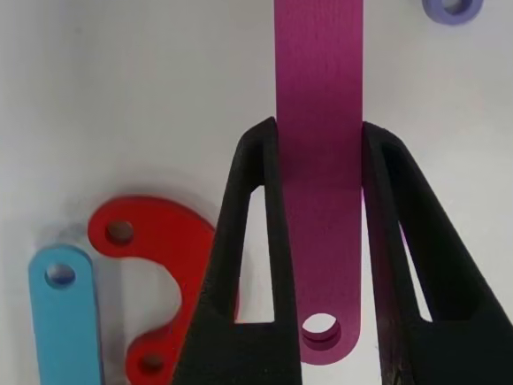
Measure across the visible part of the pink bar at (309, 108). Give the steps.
True span: about 1.8 cm
Opposite edges: (277, 108), (362, 108)
Span in the image = 362 - 277 = 85 px
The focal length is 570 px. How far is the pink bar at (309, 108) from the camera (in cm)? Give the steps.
Depth = focal length * true span / span in the image = 570 * 1.8 / 85 = 12.1 cm
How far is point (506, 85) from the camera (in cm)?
19.9
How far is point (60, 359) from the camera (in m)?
0.191
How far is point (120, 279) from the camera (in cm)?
19.8
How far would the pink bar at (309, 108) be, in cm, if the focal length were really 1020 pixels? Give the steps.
Depth = focal length * true span / span in the image = 1020 * 1.8 / 85 = 21.6 cm
